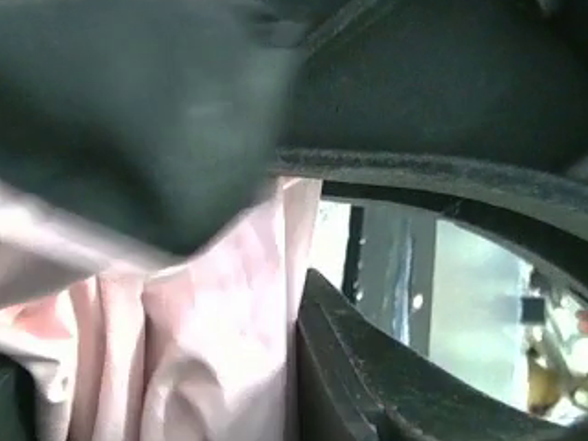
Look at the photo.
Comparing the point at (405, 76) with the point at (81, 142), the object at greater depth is the point at (405, 76).
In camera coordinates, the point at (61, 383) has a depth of 101 mm.
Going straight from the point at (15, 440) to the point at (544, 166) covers 84 mm.
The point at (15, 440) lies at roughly 91 mm from the camera.
